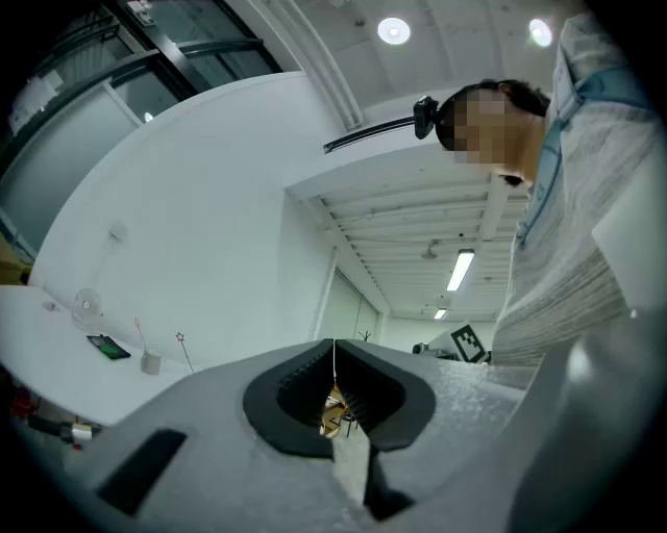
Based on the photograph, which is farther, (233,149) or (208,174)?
(233,149)

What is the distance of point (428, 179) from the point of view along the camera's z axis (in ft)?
4.14

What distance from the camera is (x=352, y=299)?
3.24 meters

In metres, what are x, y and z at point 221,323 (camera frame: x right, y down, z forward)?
(-0.788, 0.425, 0.934)

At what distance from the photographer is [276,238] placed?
1.41 metres

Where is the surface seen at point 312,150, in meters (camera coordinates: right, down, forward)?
(-0.293, -1.549, 1.884)

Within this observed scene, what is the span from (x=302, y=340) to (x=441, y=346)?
1751 mm

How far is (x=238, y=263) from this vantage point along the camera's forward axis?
1.08m

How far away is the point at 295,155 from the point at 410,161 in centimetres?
129.2

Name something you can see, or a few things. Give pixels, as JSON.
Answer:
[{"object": "thin pink stick", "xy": [137, 330]}]

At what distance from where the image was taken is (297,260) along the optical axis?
1652 mm

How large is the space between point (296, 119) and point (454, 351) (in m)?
2.52

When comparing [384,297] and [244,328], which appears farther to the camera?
[384,297]

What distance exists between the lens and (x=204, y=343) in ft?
2.66

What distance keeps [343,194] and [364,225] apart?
1.726 ft

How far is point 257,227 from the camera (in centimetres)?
123.6

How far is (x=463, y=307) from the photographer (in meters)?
3.31
